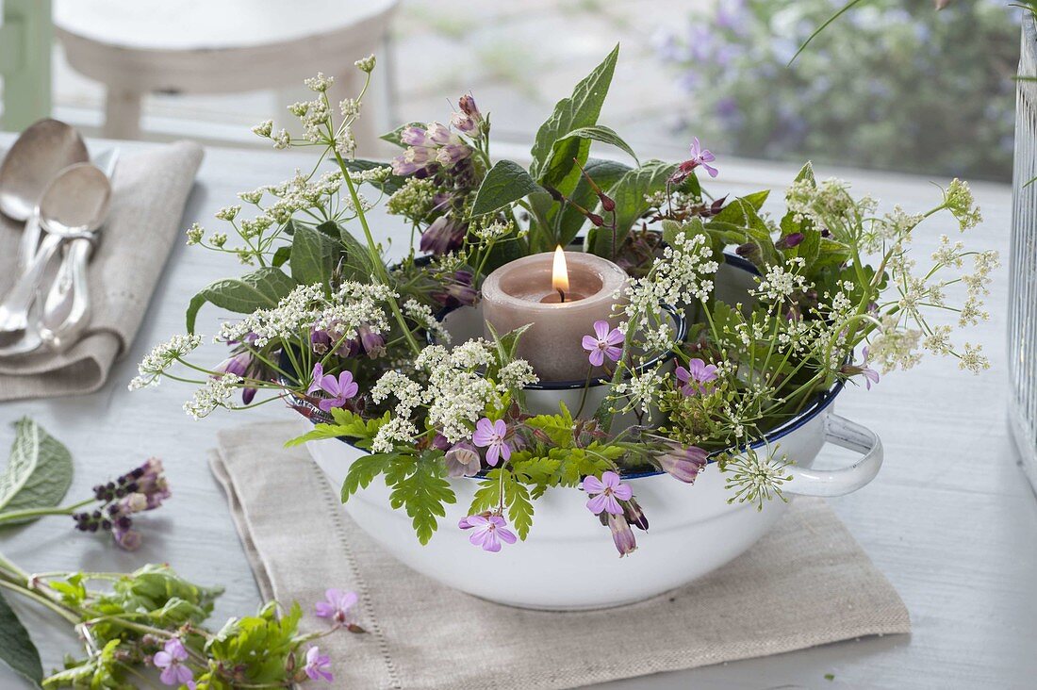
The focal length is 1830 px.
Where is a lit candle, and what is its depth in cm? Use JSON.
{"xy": [552, 307], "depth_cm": 82.9}
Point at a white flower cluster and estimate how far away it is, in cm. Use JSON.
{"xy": [314, 315], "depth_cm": 79.7}
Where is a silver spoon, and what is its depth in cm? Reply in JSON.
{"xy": [71, 286], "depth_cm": 112.2}
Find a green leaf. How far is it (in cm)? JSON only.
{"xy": [570, 122], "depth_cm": 87.6}
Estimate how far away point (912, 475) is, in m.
0.983
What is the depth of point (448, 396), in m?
0.756
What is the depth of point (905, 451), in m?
1.003
